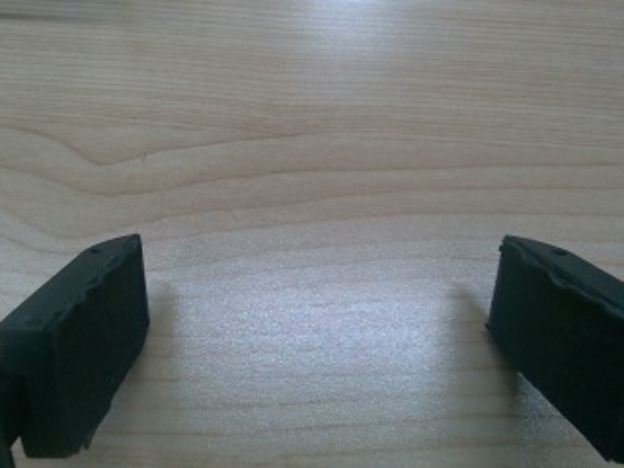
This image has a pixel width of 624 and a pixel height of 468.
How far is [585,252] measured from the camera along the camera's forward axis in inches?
5.30

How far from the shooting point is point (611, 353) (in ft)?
0.22

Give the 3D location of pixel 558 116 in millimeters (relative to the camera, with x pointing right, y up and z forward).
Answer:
(90, 43, 161)

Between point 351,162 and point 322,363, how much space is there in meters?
0.07

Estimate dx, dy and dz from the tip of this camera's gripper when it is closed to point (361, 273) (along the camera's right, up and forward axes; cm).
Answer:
(1.4, -0.5, 1.4)

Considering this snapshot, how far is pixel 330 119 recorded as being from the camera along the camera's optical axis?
15.4 centimetres

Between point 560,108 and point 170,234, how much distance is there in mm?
148

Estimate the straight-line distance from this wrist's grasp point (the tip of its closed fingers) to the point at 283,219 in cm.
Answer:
2.5

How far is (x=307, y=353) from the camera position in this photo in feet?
0.38

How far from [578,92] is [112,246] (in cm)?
17.3

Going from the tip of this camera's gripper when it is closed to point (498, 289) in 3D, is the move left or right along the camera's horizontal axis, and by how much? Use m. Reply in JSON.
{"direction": "right", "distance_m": 0.039}

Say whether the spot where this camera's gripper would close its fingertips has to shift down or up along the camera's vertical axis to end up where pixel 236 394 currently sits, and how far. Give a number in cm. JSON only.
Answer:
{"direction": "down", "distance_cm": 3.5}

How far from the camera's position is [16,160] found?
0.14m

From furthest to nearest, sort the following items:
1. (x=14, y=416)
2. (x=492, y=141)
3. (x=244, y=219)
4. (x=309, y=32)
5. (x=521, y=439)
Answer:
(x=309, y=32) → (x=492, y=141) → (x=244, y=219) → (x=521, y=439) → (x=14, y=416)

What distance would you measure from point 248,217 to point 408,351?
0.06m

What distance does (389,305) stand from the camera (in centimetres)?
12.2

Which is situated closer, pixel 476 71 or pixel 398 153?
pixel 398 153

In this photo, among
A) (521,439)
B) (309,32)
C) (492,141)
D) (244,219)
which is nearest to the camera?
(521,439)

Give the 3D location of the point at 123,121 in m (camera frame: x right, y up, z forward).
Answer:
(-0.068, 0.040, 0.147)

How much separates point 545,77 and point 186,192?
144 mm

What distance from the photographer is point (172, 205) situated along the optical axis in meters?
0.13

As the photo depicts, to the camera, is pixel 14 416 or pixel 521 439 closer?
pixel 14 416

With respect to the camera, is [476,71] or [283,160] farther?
[476,71]

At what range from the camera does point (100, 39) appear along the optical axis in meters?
0.17

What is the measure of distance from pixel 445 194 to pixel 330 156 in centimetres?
4.0

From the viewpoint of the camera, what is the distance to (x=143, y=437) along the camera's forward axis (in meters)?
0.10

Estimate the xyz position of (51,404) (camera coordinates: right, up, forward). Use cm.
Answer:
(-3.9, -2.6, 6.1)
